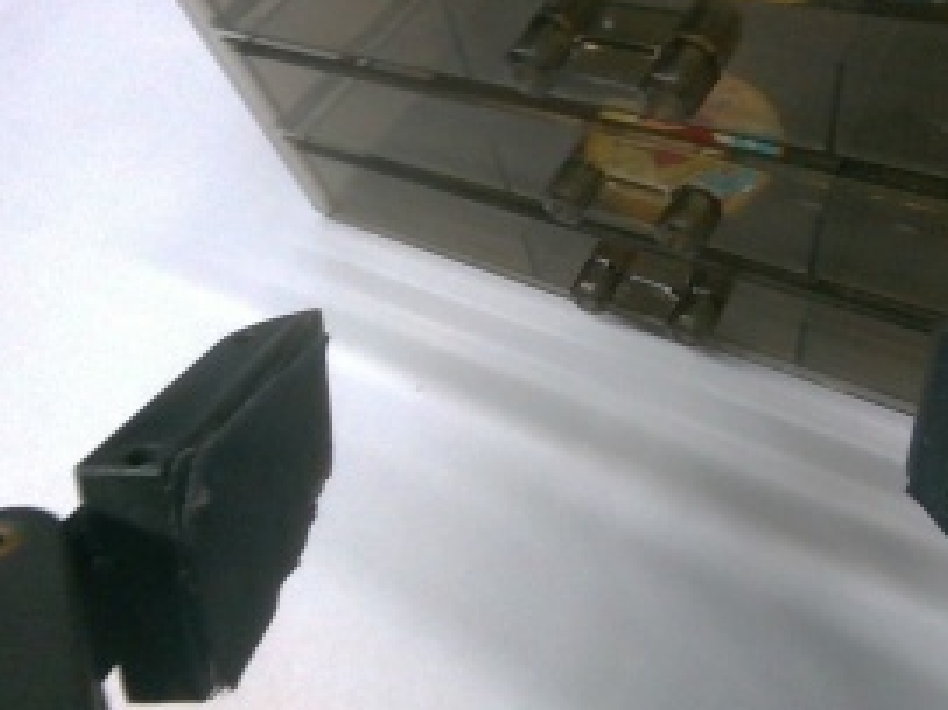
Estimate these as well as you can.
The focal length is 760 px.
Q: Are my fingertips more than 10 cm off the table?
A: no
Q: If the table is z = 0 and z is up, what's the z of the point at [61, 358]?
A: 0.0 cm
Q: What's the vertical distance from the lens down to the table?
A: 16.7 cm
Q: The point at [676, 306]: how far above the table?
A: 1.7 cm
